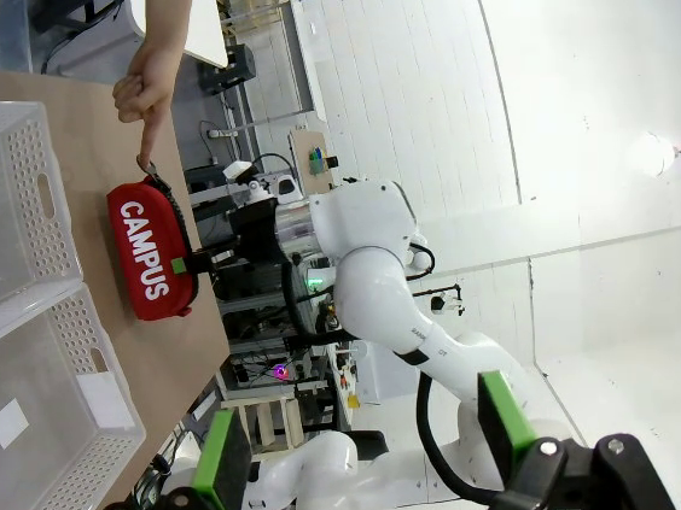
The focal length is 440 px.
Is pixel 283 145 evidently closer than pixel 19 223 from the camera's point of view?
No

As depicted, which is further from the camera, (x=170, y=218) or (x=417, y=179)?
(x=417, y=179)

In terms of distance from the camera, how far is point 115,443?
465mm

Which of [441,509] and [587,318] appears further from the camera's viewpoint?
[587,318]

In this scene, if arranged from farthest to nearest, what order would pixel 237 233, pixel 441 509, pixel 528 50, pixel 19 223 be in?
pixel 528 50 → pixel 441 509 → pixel 237 233 → pixel 19 223

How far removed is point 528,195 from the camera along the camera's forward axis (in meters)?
4.041

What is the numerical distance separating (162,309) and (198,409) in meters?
1.992

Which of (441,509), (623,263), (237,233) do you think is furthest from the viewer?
(623,263)

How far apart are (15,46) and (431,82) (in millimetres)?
3507

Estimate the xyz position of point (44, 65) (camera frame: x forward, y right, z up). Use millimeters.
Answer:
(1449, -1266, 825)

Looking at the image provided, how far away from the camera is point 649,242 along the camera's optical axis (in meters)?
3.909

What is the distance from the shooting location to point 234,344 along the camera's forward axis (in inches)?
105.21

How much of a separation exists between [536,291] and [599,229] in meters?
0.944

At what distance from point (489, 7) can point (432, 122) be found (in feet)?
4.294

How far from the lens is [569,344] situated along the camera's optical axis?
14.266ft

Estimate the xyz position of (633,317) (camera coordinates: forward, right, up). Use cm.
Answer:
(413.8, 329.7, -67.4)

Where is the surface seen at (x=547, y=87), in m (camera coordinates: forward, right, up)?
(3.717, 1.992, 1.646)

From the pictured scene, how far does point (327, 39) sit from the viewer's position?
3876 mm

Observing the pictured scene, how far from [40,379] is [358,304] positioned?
0.395 meters

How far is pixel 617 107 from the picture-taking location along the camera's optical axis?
11.926 ft

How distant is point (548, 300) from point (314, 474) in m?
4.199

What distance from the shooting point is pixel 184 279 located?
2.057ft

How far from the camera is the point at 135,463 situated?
549mm
